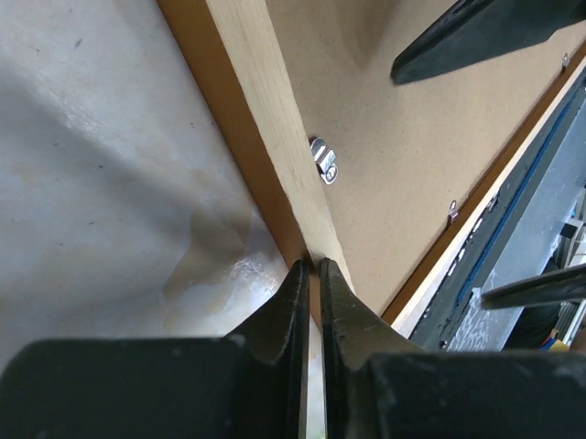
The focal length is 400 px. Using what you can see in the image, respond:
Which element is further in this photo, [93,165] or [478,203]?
[478,203]

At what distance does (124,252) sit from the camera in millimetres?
110

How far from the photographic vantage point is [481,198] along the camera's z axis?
0.268 metres

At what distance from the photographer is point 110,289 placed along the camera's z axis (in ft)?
0.365

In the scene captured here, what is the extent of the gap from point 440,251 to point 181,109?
19.5 centimetres

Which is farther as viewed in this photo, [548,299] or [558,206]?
[558,206]

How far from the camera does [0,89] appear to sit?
7.9cm

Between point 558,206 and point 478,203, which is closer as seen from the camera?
point 478,203

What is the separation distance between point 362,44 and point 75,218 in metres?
0.108

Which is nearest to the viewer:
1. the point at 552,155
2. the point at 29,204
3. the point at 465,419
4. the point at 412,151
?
the point at 465,419

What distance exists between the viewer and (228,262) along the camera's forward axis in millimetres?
140

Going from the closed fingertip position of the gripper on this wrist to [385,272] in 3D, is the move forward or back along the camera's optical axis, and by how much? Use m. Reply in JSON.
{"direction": "forward", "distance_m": 0.064}

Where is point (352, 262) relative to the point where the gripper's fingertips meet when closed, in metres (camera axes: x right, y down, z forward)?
(0.020, 0.001, 0.037)

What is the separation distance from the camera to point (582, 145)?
0.593 m

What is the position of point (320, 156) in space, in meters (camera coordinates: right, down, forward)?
(0.010, -0.023, 0.143)

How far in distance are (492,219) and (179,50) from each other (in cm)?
35.7

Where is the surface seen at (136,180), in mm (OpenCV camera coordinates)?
(-41, -10, 105)

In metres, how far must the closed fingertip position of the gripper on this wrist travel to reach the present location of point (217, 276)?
0.036

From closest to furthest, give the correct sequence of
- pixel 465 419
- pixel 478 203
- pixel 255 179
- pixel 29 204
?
pixel 465 419, pixel 29 204, pixel 255 179, pixel 478 203

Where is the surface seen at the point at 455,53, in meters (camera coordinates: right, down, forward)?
(0.056, -0.057, 0.132)

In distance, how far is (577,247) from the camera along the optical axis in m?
0.947

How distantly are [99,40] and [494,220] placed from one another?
0.386 m

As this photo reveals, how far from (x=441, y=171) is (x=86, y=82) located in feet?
0.607

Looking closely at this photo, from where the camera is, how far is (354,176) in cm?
16.3

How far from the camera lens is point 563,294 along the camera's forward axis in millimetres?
100

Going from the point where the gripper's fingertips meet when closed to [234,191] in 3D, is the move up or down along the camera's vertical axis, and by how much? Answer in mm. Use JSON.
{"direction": "up", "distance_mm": 28}
